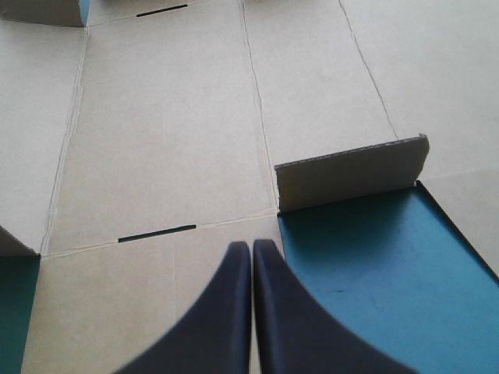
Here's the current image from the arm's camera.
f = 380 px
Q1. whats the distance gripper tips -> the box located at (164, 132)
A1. Approx. 23.6 centimeters

